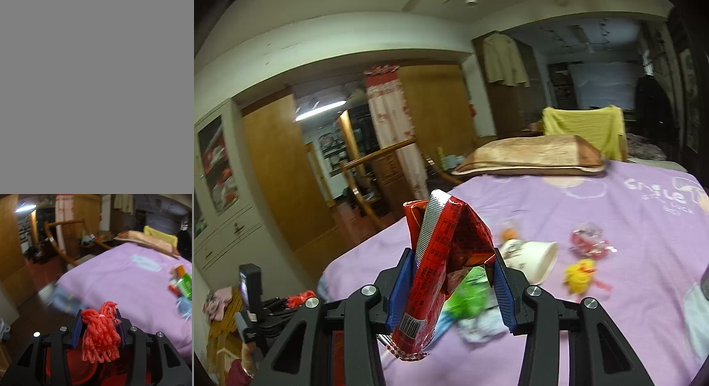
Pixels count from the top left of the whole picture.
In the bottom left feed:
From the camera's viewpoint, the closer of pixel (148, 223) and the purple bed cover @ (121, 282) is the purple bed cover @ (121, 282).
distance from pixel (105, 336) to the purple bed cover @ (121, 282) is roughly eighteen centimetres
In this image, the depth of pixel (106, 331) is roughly eight centimetres.
